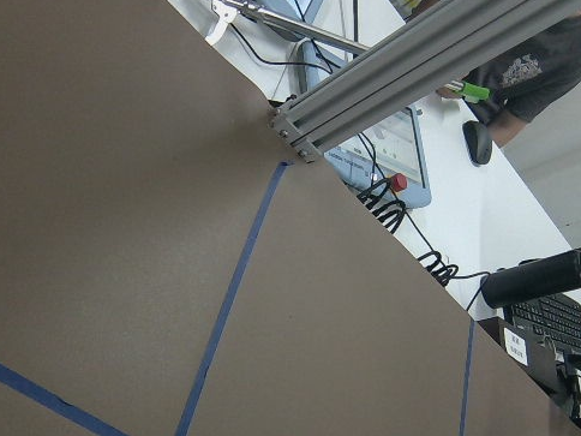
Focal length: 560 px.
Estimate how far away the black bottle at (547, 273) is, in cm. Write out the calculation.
Physical size ≈ 6.6 cm
Opposite edges: (543, 258), (552, 293)
Size in pixels = sqrt((552 - 543)^2 + (293 - 258)^2) = 36 px
Distance = focal length * physical size / size in pixels = 560 * 6.6 / 36 = 102.7 cm
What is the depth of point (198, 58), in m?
0.56
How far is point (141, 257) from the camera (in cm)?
45.6
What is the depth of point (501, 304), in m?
1.09
